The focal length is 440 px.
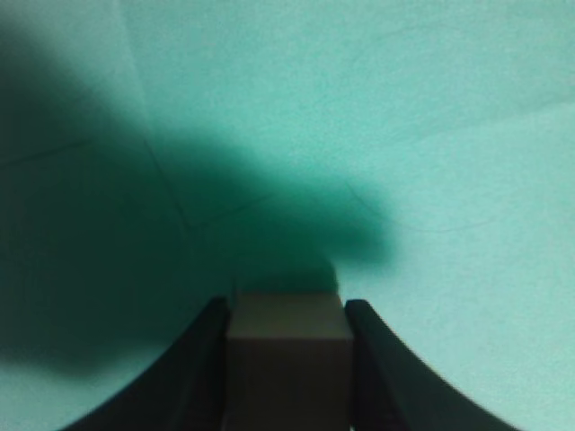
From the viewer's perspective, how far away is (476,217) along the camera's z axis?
0.437ft

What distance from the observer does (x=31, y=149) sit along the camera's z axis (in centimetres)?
12.0

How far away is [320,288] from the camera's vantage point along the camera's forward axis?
0.132 meters

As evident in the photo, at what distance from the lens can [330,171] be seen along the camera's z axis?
0.128 m

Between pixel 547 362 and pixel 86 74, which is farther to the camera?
pixel 547 362

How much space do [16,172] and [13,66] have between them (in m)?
0.028

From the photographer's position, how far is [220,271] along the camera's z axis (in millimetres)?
129

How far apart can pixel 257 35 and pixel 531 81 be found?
0.263 feet

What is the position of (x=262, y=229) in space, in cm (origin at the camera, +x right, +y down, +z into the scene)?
(-0.8, 0.9, 12.8)

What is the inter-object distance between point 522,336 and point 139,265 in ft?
0.388

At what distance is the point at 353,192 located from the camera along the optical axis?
129mm

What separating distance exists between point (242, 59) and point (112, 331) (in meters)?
0.086

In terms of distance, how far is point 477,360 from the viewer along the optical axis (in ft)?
0.453

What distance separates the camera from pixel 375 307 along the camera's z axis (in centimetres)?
13.4

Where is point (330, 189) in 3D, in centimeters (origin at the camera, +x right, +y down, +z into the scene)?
(1.2, -0.3, 12.8)

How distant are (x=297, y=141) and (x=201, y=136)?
0.089 feet

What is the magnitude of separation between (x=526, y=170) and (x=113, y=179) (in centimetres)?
12.0

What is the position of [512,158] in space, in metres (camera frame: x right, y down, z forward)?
(0.066, -0.012, 0.132)

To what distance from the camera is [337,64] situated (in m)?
0.124
